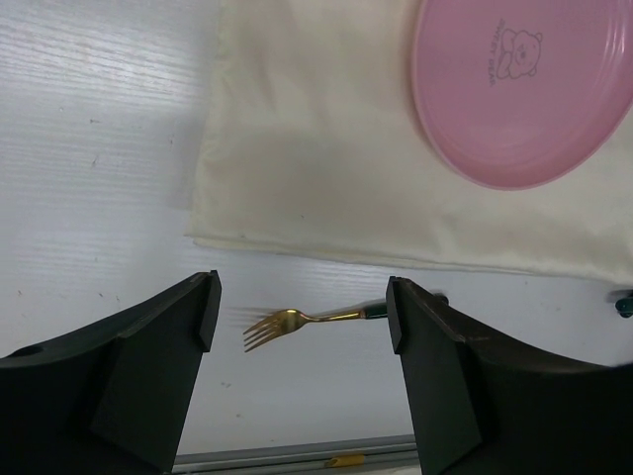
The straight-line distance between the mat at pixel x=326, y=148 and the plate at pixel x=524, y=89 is 16.4 cm.
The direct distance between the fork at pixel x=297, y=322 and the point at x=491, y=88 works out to 24.1 cm.
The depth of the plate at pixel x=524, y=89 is 29.9 cm.
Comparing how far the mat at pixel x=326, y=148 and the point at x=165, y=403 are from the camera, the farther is the mat at pixel x=326, y=148.
